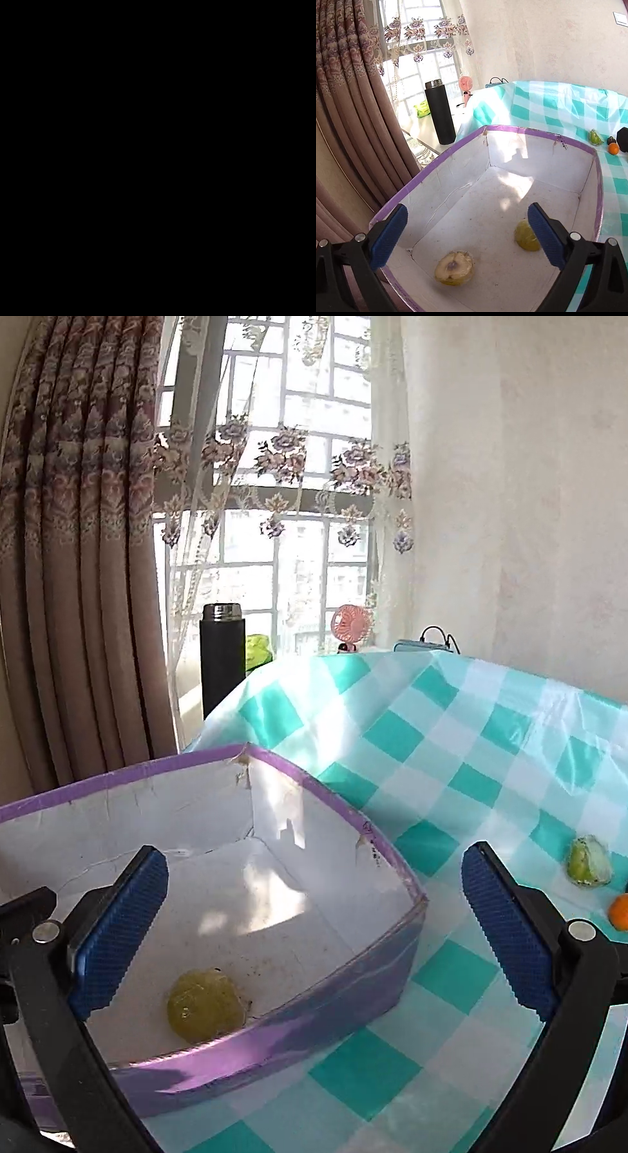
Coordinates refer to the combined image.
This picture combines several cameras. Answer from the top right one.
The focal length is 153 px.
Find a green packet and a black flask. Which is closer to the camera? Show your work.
Green packet: pixel (422, 110), depth ≈ 86.9 cm
Black flask: pixel (439, 111), depth ≈ 45.3 cm
Compare the depths: 45.3 < 86.9
Closer to the camera: black flask
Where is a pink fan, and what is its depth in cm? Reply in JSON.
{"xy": [466, 86], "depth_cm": 77.3}
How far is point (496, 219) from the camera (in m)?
0.276
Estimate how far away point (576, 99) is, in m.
0.426
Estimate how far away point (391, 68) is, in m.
0.676
